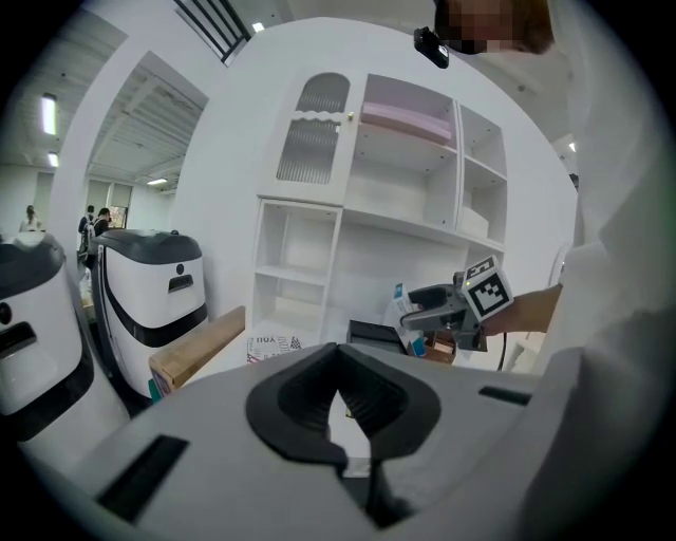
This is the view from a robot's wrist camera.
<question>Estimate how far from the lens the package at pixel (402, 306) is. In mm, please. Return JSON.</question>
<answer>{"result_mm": 286}</answer>
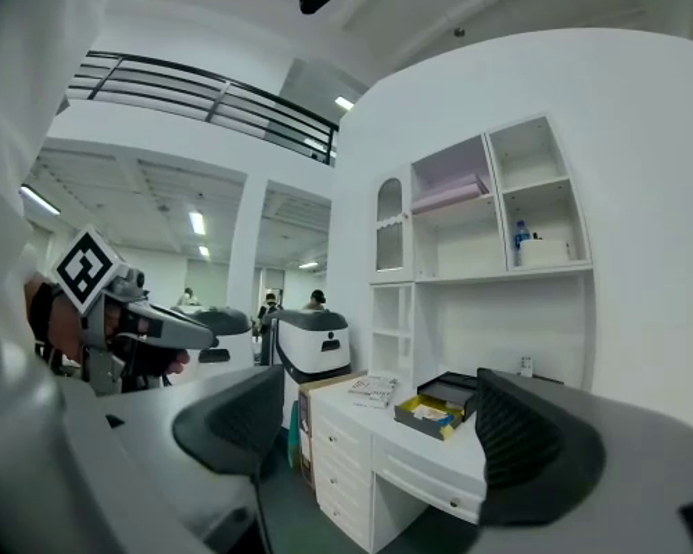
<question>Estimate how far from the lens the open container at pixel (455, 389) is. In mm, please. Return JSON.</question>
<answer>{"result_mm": 699}</answer>
